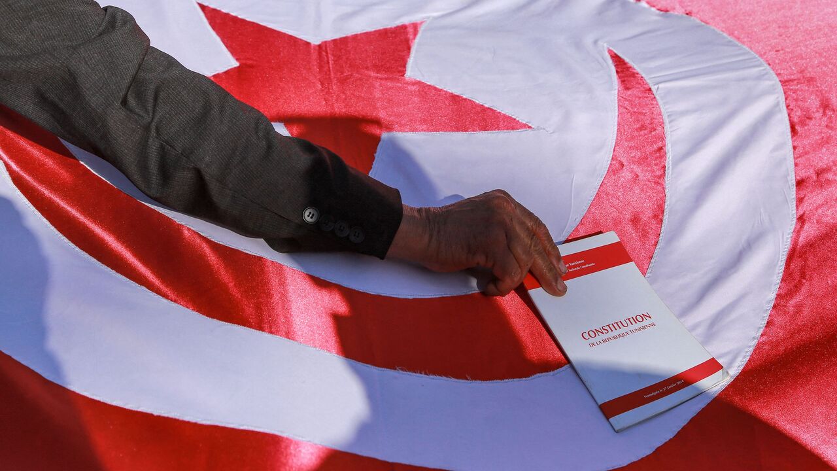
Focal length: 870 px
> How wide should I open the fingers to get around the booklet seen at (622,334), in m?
My estimate is 0.094m.
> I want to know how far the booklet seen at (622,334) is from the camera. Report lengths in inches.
Somewhere near 29.2in.
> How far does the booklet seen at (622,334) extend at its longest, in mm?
Maybe 168mm.
